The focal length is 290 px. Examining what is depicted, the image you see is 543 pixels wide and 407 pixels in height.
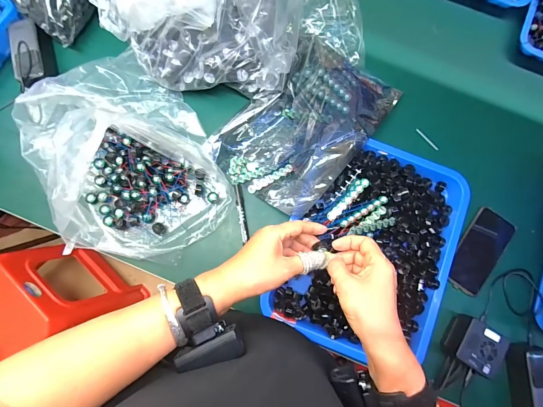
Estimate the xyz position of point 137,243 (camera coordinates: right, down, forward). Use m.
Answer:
(-0.253, 0.076, 0.542)

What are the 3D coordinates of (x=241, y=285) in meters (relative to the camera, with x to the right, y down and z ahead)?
(-0.032, 0.085, 0.299)

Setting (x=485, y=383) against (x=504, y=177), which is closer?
(x=485, y=383)

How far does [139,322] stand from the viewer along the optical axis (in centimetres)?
26.2

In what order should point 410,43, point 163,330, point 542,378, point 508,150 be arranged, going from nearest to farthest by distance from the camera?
point 163,330, point 542,378, point 508,150, point 410,43

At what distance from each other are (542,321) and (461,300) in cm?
12.1

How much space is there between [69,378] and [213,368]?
124mm

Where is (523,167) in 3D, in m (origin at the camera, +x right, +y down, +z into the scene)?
(0.497, -0.072, 0.567)

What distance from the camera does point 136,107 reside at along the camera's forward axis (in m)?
0.58

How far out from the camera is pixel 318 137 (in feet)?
1.79

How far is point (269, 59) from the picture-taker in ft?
1.69

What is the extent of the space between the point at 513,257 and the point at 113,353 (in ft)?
2.16

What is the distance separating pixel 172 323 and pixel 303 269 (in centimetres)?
14.8

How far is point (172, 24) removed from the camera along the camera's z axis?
1.598ft

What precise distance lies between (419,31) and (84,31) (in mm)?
725

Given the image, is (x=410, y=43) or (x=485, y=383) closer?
(x=485, y=383)

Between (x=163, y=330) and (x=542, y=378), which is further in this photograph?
(x=542, y=378)

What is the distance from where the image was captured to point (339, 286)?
0.32 metres

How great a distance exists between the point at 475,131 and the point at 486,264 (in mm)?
286

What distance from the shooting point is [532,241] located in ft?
1.79

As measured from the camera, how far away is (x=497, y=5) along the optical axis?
63.1 centimetres

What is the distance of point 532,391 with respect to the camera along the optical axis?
0.48m

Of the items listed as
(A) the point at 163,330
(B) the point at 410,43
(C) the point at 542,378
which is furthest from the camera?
(B) the point at 410,43
